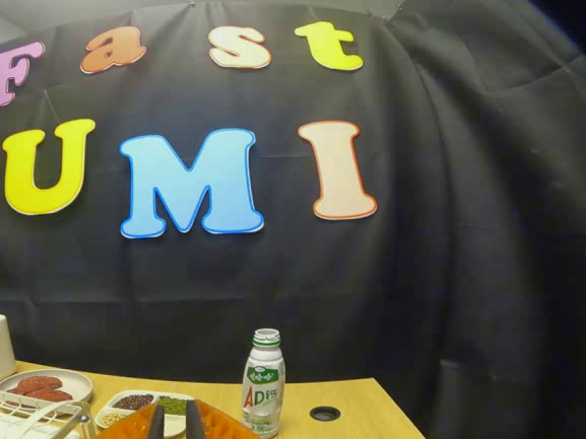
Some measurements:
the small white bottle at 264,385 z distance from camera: 39.7 cm
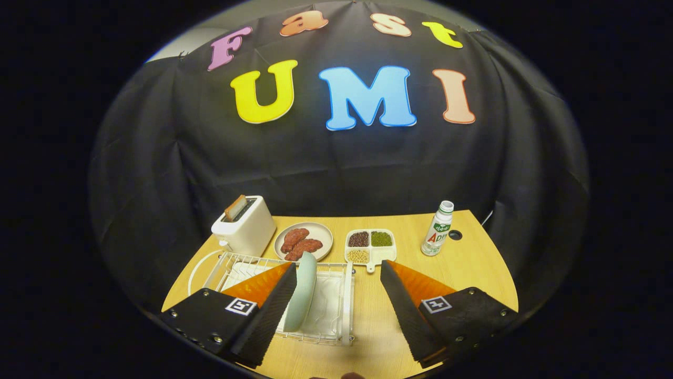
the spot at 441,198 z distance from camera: 71.0 cm
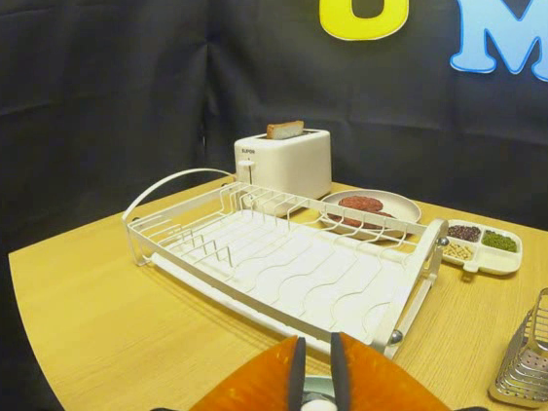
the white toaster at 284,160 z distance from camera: 58.0 cm
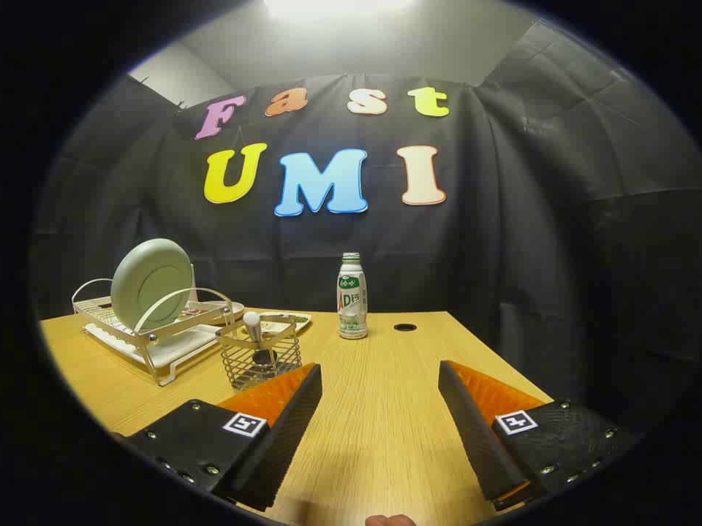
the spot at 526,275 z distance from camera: 61.5 cm
